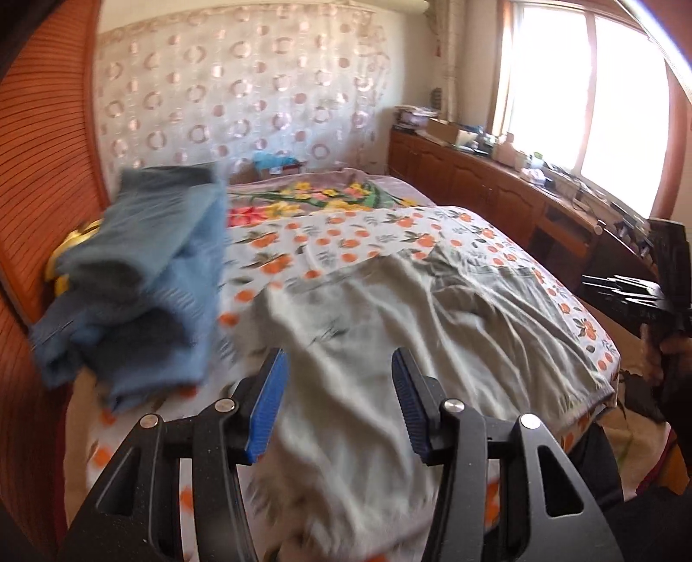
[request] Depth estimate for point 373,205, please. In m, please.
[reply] 1.123 meters.
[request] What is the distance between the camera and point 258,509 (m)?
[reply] 0.126 meters.
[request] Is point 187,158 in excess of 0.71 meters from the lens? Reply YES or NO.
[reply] YES.
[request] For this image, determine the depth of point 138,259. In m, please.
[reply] 0.138 meters.
